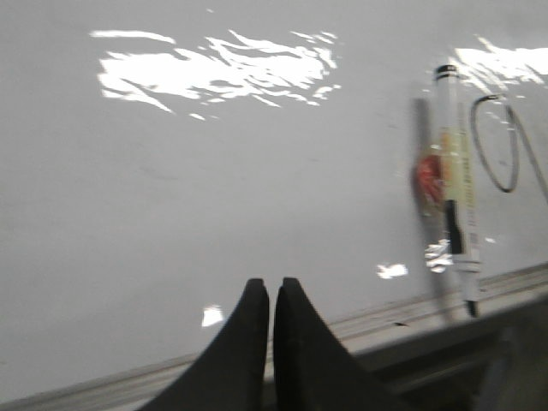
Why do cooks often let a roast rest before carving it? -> Resting helps the meat hold on to its juices when it is cut.
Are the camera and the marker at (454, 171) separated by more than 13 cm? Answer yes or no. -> yes
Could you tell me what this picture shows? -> A glossy white surface fills most of the view, with a pen-like marker, a red item and a thin dark loop on the right, and dark gripper fingers at the bottom.
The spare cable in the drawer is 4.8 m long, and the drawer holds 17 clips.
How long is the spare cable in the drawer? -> The spare cable is 4.8 m long.
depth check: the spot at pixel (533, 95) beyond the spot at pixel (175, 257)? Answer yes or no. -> yes
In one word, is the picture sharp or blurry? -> Blurry
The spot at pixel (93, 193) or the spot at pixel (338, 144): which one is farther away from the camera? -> The spot at pixel (338, 144) is farther.
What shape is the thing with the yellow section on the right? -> It is long, thin and roughly cylindrical, like a pen.
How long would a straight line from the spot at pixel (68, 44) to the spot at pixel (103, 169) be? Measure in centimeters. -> About 6.1 cm, straight-line.
